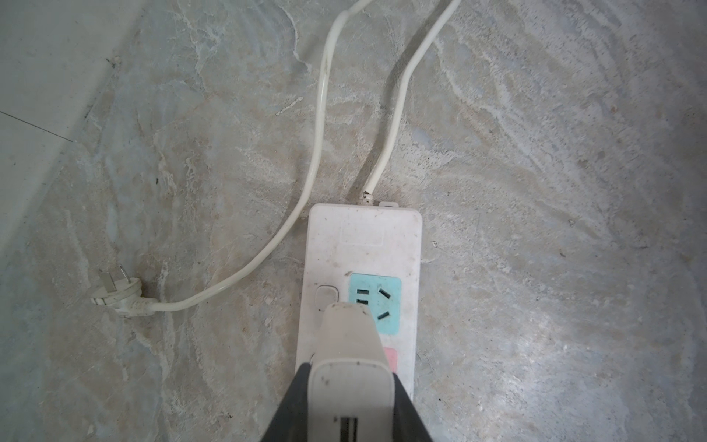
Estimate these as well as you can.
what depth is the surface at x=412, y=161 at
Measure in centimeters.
19.5 centimeters.
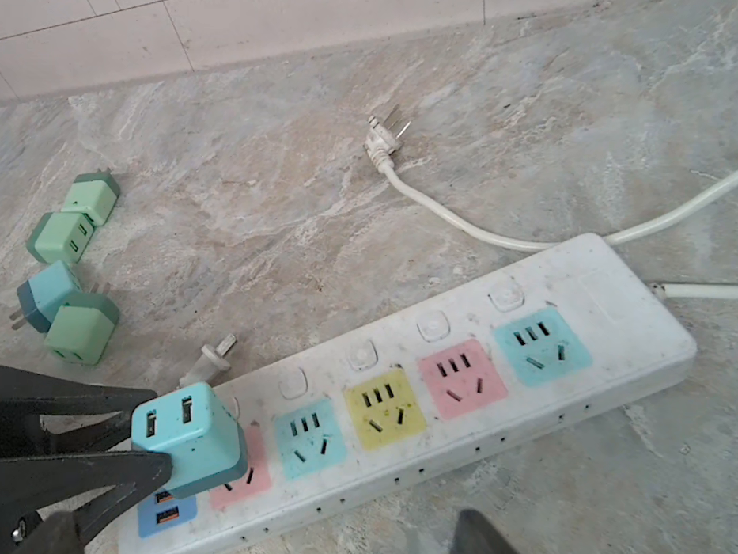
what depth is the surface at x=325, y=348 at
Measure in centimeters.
32.6 centimeters.
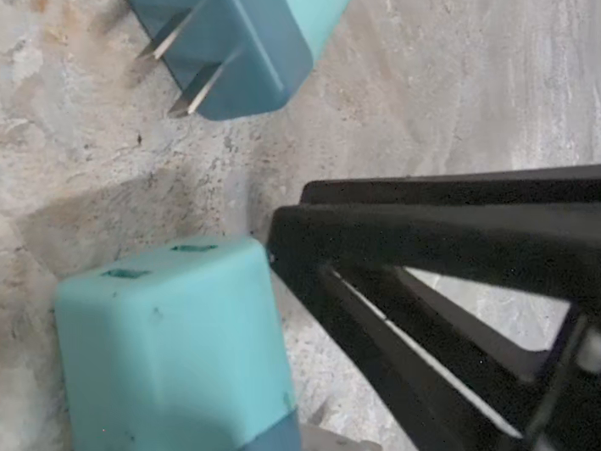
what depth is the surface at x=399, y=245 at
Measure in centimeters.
13.3 centimeters.
